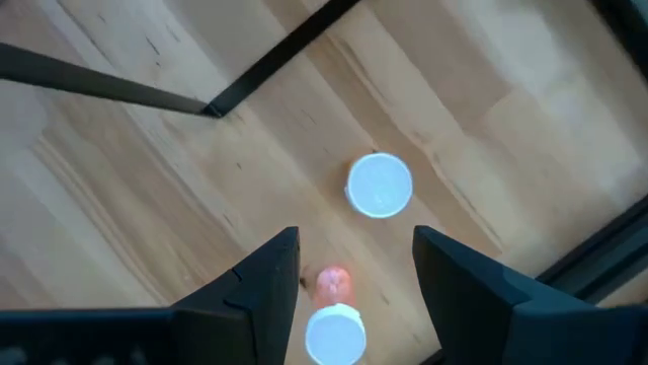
camera range to the spot at pixel column 443, row 203 (cm): 19.7
the spot at pixel column 317, row 149 distance from lens (cm): 19.4
farther from viewpoint the spot at pixel column 66, row 150 vs the white-capped bottle at column 380, row 187: spot at pixel column 66, row 150
the spot at pixel column 245, row 173 depth estimate (cm): 19.6
viewer distance to the spot at pixel column 122, row 287 (cm): 20.5
viewer distance to the spot at pixel column 35, row 303 (cm): 20.6
the spot at pixel column 437, row 133 depth (cm): 19.2
